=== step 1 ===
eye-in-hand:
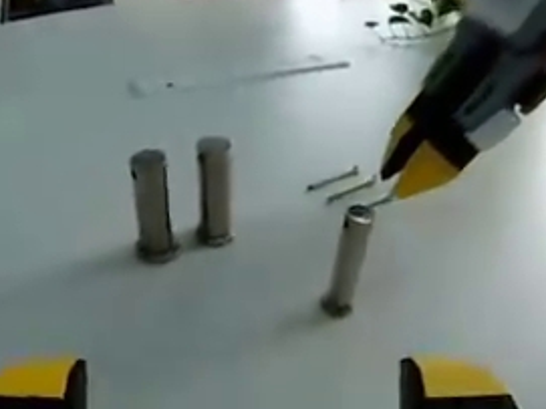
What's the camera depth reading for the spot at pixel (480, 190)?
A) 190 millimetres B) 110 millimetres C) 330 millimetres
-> C
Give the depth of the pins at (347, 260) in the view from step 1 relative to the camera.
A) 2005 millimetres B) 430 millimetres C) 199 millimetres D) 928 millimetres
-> C
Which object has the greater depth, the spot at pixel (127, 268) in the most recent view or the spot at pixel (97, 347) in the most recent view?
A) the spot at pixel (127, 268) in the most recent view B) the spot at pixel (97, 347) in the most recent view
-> A
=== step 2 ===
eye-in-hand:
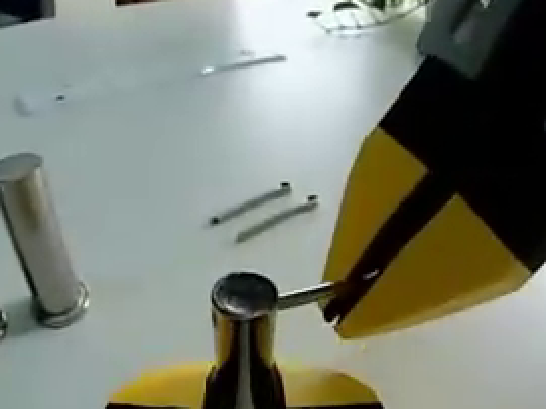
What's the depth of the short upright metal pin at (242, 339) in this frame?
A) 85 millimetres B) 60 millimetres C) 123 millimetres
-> A
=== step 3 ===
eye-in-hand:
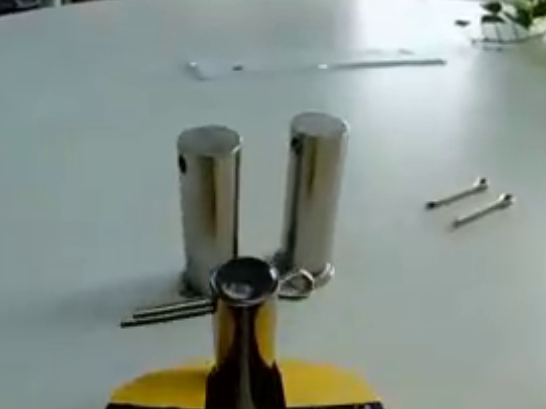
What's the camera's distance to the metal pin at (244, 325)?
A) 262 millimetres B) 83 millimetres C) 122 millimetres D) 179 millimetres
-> B
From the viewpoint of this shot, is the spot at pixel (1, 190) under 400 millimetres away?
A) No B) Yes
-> B
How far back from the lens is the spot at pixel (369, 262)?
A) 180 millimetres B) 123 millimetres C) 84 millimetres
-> A
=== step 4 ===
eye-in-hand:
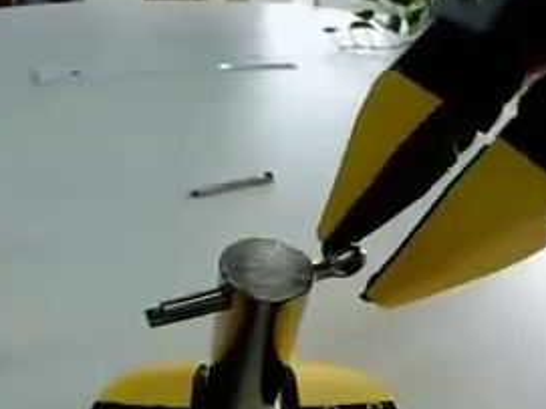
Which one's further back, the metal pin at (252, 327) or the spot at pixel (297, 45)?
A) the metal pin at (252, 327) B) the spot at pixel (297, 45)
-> B
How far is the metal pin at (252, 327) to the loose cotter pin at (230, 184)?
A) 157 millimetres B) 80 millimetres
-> A
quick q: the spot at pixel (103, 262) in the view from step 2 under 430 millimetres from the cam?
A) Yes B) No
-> A
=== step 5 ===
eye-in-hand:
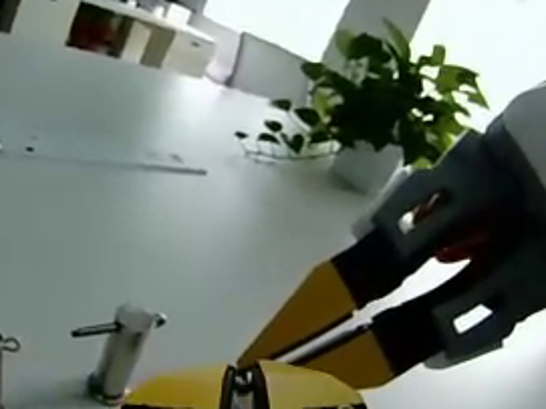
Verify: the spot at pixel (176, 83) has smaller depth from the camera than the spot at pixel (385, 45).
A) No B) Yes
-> A
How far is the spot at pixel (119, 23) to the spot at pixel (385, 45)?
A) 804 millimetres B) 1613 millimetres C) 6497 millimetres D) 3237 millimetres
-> D
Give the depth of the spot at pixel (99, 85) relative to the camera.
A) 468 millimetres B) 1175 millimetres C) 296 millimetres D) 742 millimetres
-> D
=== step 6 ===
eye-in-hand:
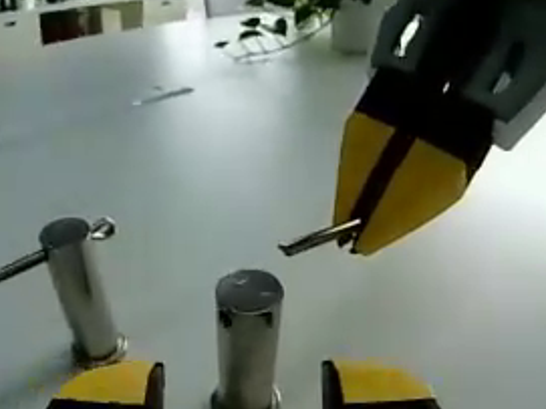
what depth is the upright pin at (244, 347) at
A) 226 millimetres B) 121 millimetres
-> B
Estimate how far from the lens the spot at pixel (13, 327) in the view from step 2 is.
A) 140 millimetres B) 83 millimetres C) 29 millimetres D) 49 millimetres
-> A
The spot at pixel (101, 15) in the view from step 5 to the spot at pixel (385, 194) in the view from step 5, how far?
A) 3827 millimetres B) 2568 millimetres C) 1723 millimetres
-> A
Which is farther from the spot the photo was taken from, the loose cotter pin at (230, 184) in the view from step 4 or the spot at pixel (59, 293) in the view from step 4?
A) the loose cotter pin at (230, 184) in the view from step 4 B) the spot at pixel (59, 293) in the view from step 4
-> A
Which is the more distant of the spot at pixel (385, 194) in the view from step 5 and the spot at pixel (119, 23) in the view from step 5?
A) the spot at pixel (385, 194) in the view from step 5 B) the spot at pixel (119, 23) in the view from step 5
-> B
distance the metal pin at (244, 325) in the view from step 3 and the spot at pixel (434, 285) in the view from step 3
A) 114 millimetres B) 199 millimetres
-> A
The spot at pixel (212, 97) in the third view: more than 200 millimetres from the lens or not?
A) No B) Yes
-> B
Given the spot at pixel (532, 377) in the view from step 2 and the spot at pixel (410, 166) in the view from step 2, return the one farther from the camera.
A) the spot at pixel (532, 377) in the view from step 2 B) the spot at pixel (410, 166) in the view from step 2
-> A
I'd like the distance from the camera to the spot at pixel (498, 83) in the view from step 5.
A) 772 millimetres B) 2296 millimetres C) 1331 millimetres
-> B
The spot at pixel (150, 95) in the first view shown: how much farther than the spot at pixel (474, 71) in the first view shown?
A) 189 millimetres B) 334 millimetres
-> A
